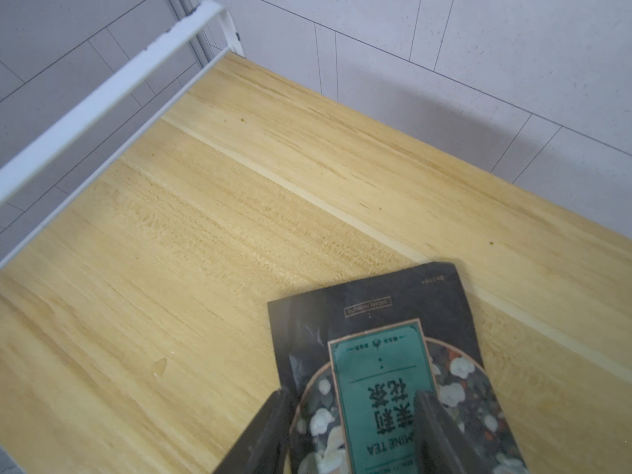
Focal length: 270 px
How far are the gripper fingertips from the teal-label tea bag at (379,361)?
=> Around 0.7 in, I'd say.
